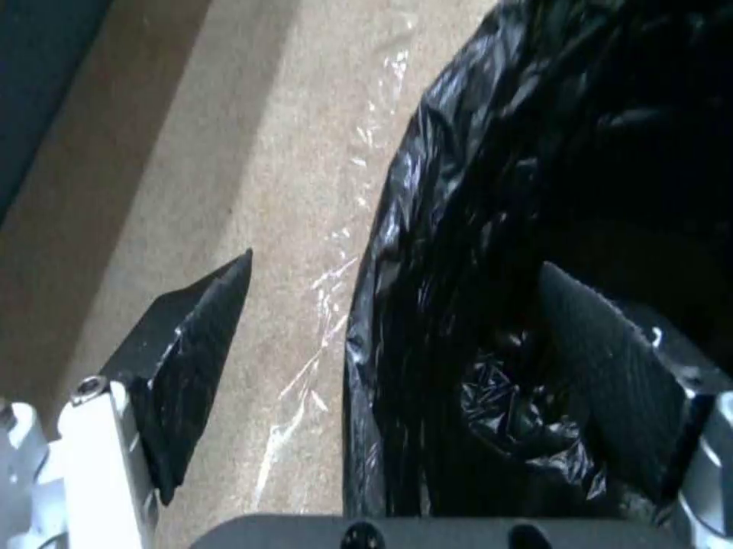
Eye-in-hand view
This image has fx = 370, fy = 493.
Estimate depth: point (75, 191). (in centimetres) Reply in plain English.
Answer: 50.4 cm or so.
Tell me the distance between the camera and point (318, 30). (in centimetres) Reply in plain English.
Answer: It's roughly 53.1 cm from the lens.
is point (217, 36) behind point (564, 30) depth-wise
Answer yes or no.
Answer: yes
